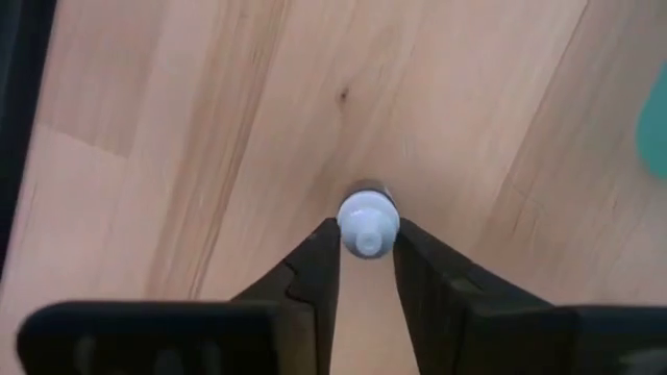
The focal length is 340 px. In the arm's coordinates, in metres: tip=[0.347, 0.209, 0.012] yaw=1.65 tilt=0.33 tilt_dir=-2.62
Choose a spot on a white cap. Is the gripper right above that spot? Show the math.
White cap: at (369, 219)
Where the gripper would land: (364, 245)
Error right in the image ≈ 0.002 m
Error up in the image ≈ 0.011 m
Image right, in the arm's axes = (cos(yaw), sin(yaw)) = (cos(1.65), sin(1.65)) = (-0.079, 0.997)
Image up, in the arm's axes = (-sin(yaw), cos(yaw)) = (-0.997, -0.079)
Move = error right * image right + error up * image up = 0.002 * (-0.079, 0.997) + 0.011 * (-0.997, -0.079) = (-0.011, 0.001) m
New position = tip + move = (0.347, 0.209) + (-0.011, 0.001) = (0.336, 0.210) m
Length of the move = sqrt((-0.011)^2 + 0.001^2) = 0.011 m
Lined up (within 0.02 m)? 0.011 < 0.02, so yes
